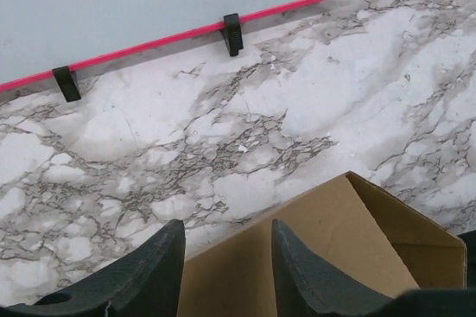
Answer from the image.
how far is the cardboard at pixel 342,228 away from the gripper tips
Approx. 5.4 cm.

